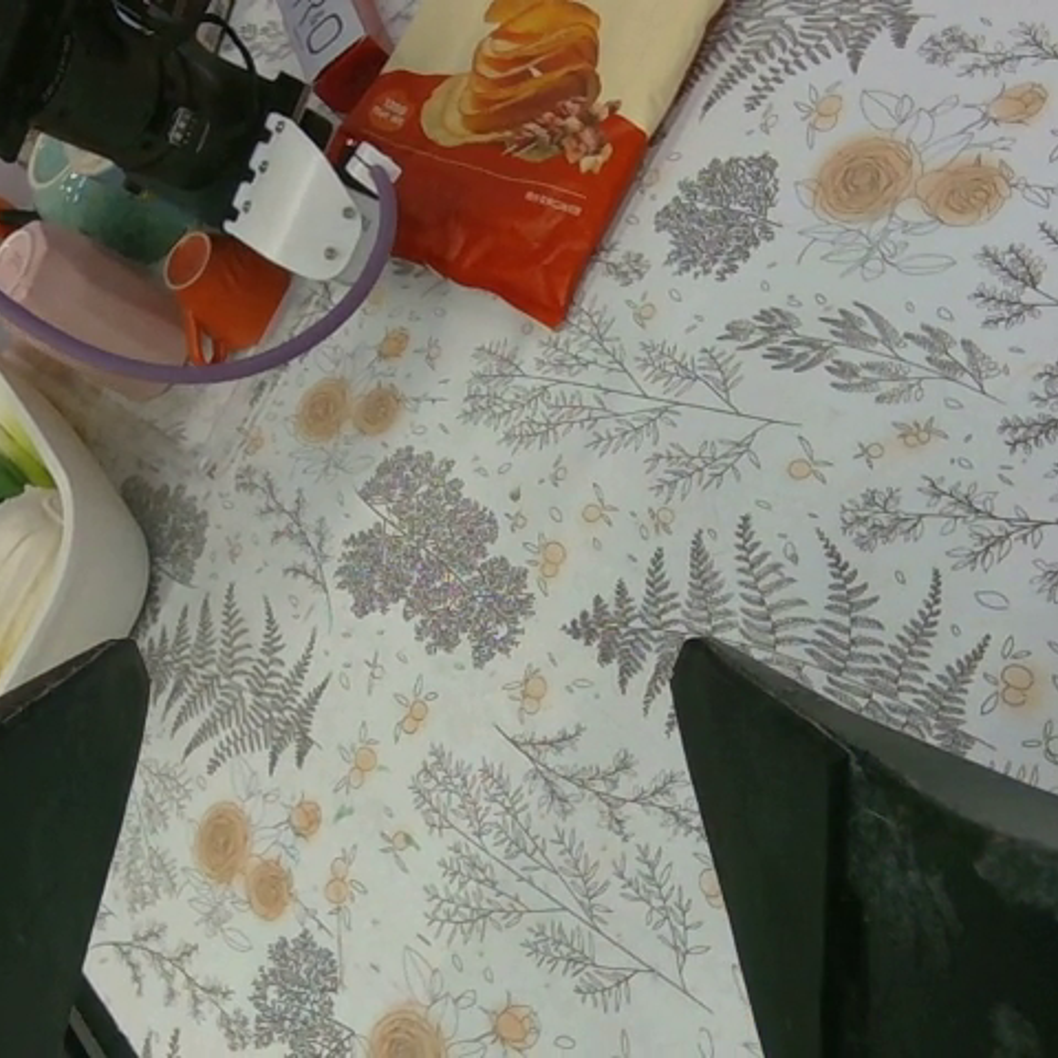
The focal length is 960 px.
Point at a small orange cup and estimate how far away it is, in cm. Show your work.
Position in the image: (228, 281)
Opposite edges: (162, 268), (264, 332)
Size in pixels = sqrt((264 - 162)^2 + (332 - 268)^2) = 120 px
Actual size ≈ 7.0 cm
Depth = focal length * actual size / size in pixels = 960 * 7.0 / 120 = 56.0 cm
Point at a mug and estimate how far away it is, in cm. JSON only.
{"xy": [128, 221], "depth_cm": 62.3}
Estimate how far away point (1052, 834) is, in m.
0.072
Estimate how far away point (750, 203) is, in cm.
41.7
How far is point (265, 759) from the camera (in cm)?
48.8
